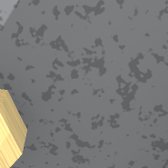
- Estimate the distance that separates the surface at 152,23 and the surface at 53,65.
- About 1.5 inches
- Estimate depth: the surface at 53,65.
- About 5.4 inches
- what depth is the surface at 152,23 at
- About 5.2 inches
- Depth of the surface at 58,154 from the viewer?
- About 6.0 inches
- Find the distance between the surface at 85,162 and the camera.
- About 6.1 inches
- Work out how far the surface at 71,33 is from the camera's viewpoint.
- About 5.2 inches
